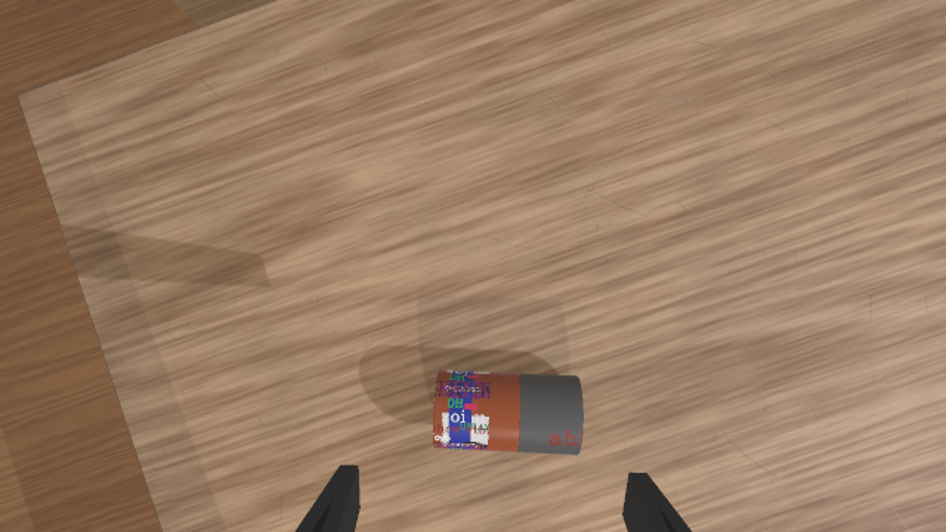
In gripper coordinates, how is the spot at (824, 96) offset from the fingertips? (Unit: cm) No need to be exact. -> right 16 cm, up 9 cm, forward 15 cm
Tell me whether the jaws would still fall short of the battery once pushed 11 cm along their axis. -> no
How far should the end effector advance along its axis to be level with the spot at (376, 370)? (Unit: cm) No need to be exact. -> 12 cm
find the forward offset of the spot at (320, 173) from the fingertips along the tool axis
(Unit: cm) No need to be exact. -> 15 cm
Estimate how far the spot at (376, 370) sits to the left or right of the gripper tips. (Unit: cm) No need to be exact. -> left 5 cm
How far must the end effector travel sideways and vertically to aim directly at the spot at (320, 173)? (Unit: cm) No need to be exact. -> left 8 cm, up 5 cm
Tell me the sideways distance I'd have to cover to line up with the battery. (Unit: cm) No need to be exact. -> right 1 cm
